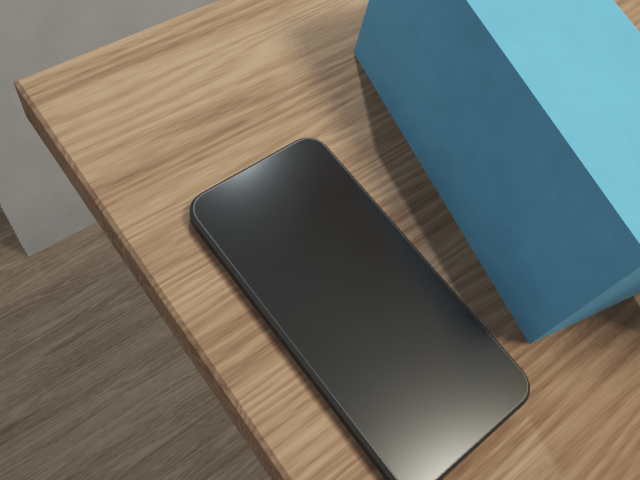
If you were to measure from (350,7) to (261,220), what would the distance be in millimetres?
147

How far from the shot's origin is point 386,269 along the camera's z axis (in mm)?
278

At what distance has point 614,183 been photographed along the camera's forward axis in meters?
0.218

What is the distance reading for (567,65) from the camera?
9.42 inches

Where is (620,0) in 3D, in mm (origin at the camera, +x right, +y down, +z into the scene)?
(181, -144, 395)

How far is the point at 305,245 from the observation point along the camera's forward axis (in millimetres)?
277

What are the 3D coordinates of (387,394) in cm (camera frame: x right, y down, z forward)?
(2.6, 6.0, 25.3)

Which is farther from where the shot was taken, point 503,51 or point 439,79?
point 439,79

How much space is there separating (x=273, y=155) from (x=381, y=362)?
0.340ft

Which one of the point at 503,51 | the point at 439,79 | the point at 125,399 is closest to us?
the point at 503,51

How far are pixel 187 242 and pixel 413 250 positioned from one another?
0.317ft

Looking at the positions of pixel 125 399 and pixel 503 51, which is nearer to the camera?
pixel 503 51

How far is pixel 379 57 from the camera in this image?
12.55 inches

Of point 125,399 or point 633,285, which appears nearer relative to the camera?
point 633,285

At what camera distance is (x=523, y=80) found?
0.232 meters

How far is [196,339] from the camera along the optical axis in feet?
0.851

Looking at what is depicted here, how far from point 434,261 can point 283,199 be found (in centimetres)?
7.3

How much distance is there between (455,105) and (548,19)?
1.89 inches

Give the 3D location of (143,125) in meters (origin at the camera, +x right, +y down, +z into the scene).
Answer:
(-0.081, -0.052, 0.300)

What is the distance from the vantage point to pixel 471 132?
0.271m

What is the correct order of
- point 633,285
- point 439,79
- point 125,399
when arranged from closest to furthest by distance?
point 633,285 → point 439,79 → point 125,399

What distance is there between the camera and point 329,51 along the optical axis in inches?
13.34

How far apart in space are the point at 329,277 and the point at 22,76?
0.632 meters
